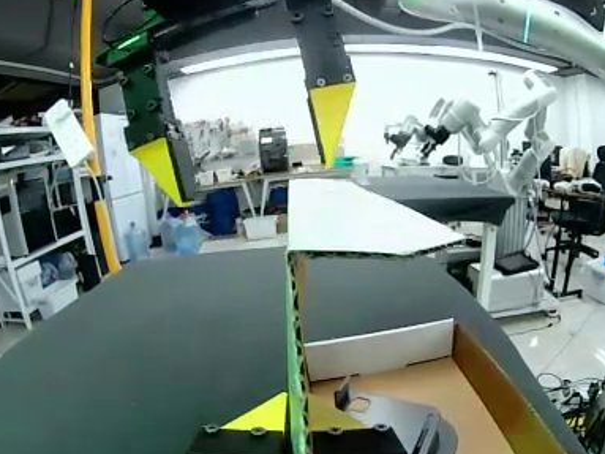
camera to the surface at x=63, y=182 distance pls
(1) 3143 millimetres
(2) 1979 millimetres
(1)
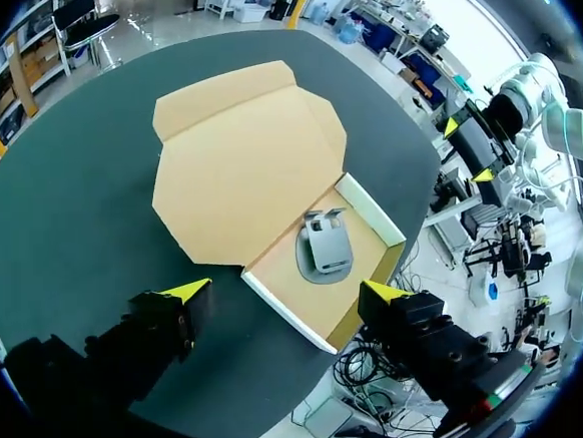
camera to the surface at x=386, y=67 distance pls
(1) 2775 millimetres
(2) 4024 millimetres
(1)
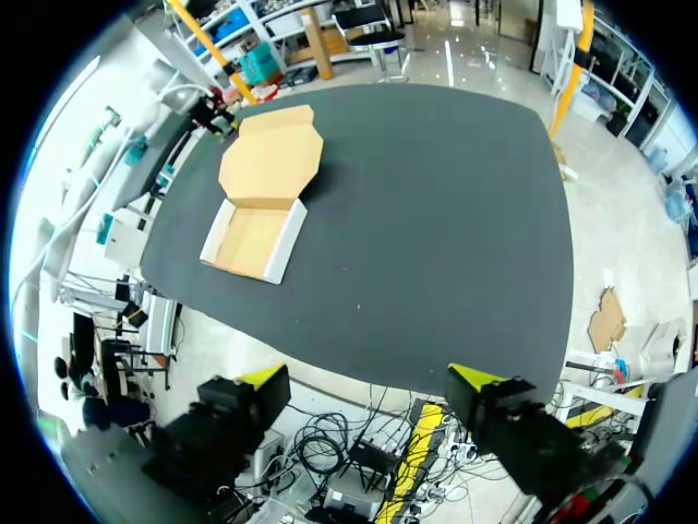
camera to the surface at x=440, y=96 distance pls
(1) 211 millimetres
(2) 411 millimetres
(2)
